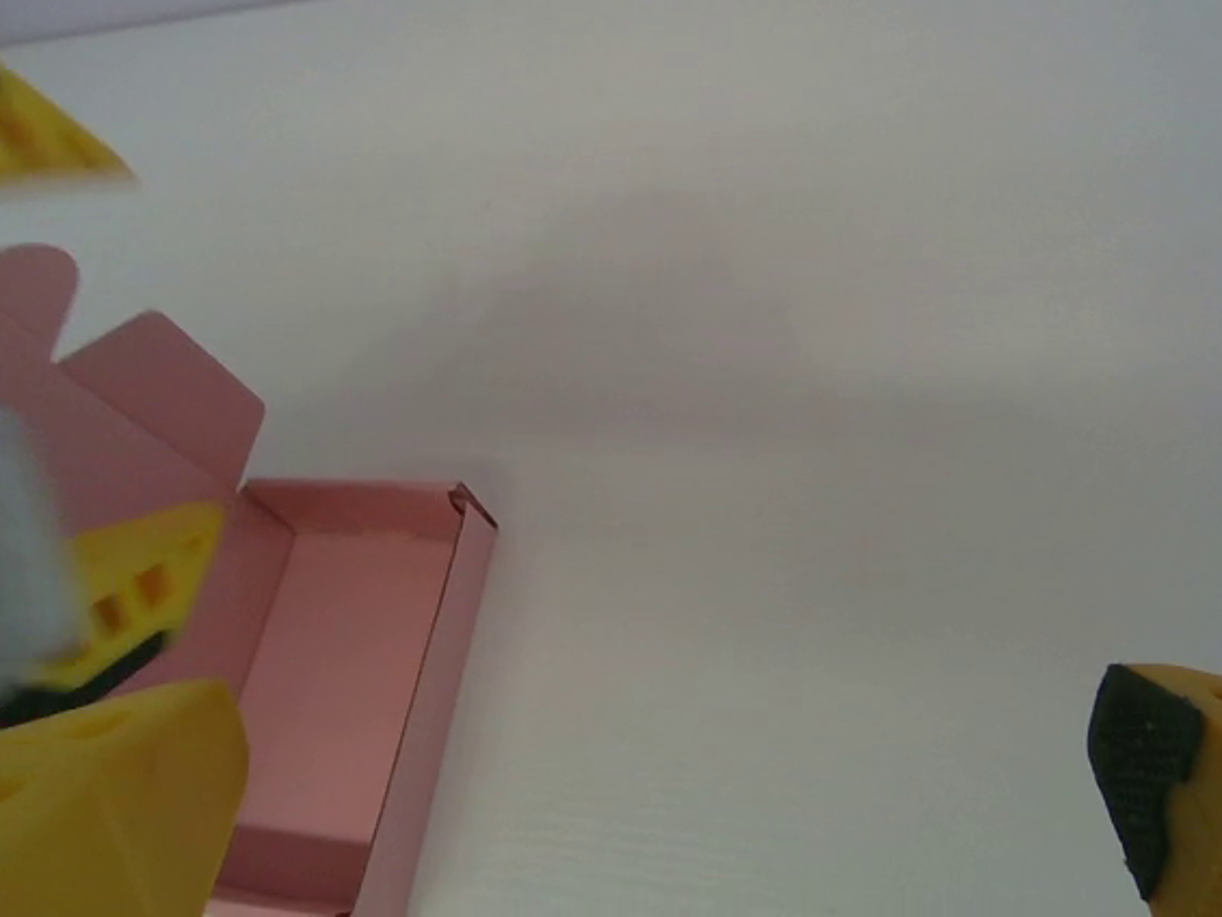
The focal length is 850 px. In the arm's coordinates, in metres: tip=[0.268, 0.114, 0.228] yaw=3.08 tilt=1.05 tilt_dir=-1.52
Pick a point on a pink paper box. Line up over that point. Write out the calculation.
Pink paper box: at (340, 597)
Where the gripper would land: (811, 866)
Offset right in the picture ≈ -0.188 m
Offset up in the picture ≈ 0.105 m
Picture right, in the arm's axes = (cos(yaw), sin(yaw)) = (cos(3.08), sin(3.08)) = (-0.998, 0.062)
Picture up, in the arm's axes = (-sin(yaw), cos(yaw)) = (-0.062, -0.998)
Move = offset right * picture right + offset up * picture up = -0.188 * (-0.998, 0.062) + 0.105 * (-0.062, -0.998) = (0.181, -0.116) m
New position = tip + move = (0.268, 0.114) + (0.181, -0.116) = (0.449, -0.002) m
Length of the move = sqrt(0.181^2 + (-0.116)^2) = 0.215 m
Lined up before the move (within 0.02 m)? 0.215 >= 0.02, so no
